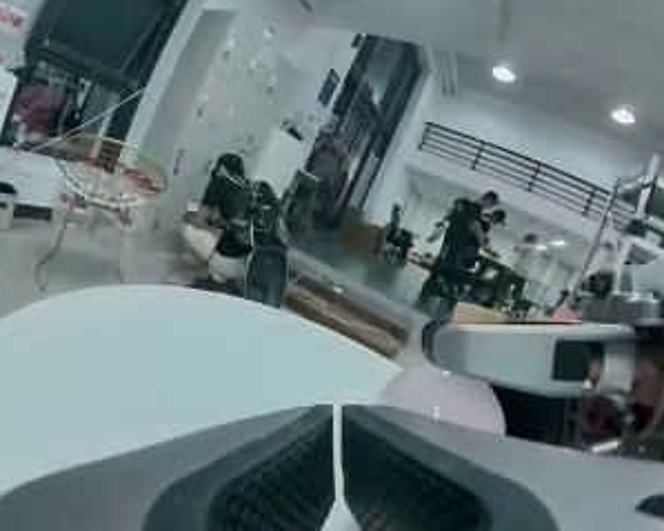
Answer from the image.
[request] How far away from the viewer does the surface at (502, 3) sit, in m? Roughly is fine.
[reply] 1.90 m
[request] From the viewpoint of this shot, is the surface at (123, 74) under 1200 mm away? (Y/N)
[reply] N
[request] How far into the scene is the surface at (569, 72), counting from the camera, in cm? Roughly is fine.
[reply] 216 cm
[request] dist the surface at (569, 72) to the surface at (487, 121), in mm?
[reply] 3132 mm
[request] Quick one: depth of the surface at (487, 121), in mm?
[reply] 5085 mm
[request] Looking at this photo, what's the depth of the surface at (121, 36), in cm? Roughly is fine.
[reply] 196 cm
